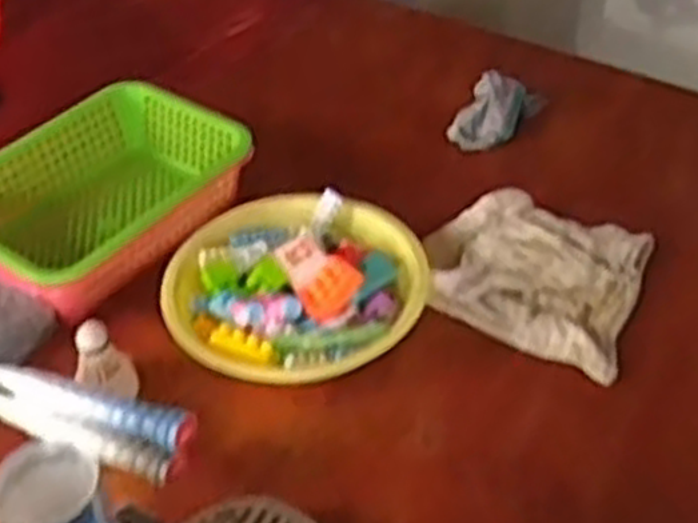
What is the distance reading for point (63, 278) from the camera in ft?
3.391

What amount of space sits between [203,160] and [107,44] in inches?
16.56

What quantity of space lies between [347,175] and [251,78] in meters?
0.185

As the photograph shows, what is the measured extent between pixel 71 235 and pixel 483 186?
49.9 cm

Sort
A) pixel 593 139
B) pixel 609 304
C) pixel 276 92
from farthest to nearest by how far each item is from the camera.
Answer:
pixel 276 92, pixel 593 139, pixel 609 304

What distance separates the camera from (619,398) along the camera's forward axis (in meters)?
0.939

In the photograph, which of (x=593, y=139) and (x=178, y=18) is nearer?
(x=593, y=139)

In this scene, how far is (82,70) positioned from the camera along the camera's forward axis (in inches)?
56.71

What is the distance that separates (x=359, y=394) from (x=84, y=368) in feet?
0.837

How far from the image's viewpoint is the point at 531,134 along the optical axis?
50.30 inches

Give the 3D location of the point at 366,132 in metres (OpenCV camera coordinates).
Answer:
(0.023, -0.170, 1.354)

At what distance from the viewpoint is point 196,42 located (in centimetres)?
147.5

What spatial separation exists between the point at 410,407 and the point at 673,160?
1.500 ft

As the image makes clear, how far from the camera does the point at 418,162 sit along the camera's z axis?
1323 mm

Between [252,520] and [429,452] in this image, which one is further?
[429,452]

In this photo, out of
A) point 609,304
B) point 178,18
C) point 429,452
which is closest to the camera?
point 429,452

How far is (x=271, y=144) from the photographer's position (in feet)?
4.591

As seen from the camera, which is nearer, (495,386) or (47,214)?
(495,386)

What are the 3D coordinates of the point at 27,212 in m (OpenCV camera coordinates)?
(-0.346, -0.053, 1.116)

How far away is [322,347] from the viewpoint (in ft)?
3.128

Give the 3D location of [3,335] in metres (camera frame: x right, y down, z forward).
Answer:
(-0.330, 0.071, 0.992)

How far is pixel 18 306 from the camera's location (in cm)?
101.1

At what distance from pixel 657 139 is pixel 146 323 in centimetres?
62.2
